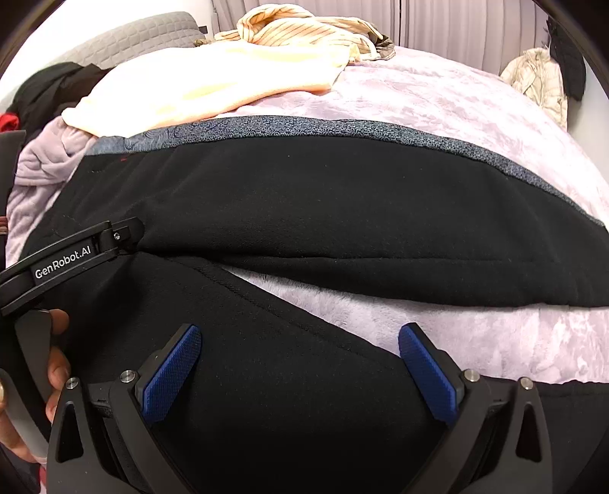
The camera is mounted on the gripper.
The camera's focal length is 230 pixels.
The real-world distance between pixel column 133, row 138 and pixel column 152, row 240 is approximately 21.6 centimeters.
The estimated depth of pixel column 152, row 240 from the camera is 14.6 centimeters.
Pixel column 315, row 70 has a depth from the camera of 24.4 centimeters.
